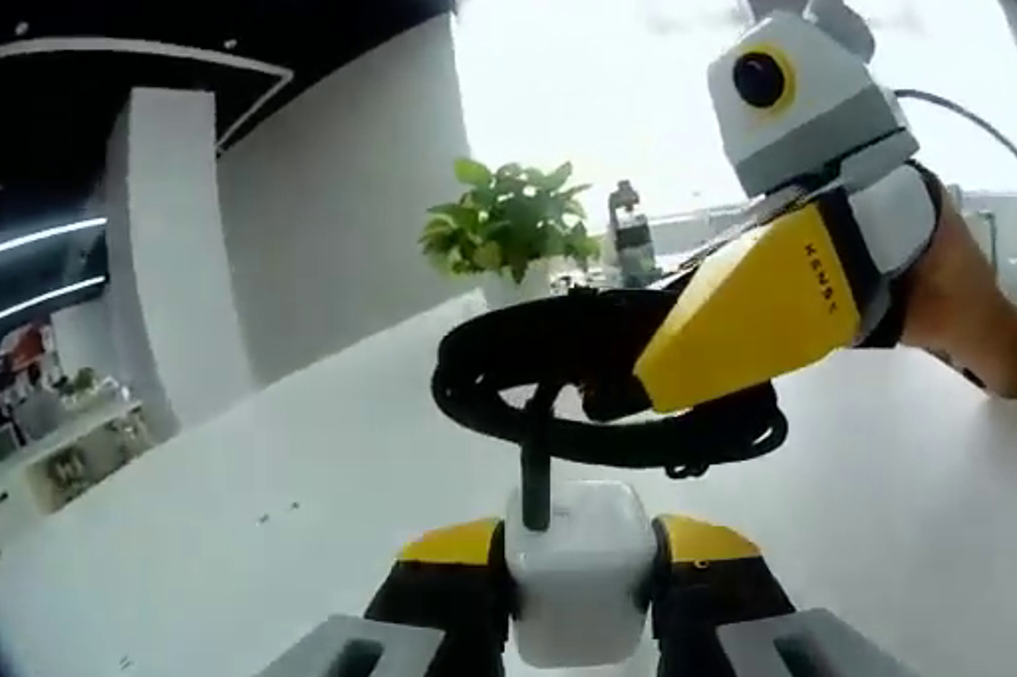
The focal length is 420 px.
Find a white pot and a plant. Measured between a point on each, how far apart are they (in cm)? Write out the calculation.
White pot: pixel (499, 288), depth ~ 80.2 cm
Plant: pixel (521, 215), depth ~ 77.7 cm
Gap in the image plane ~ 14.5 cm
Depth gap = 80.2 - 77.7 = 2.5 cm
Total distance = sqrt(gap in the image plane**2 + depth gap**2) = sqrt(14.5**2 + 2.5**2) = 14.7 cm
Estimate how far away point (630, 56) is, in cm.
188.9
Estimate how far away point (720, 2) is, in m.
1.696
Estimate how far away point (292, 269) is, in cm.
256.1
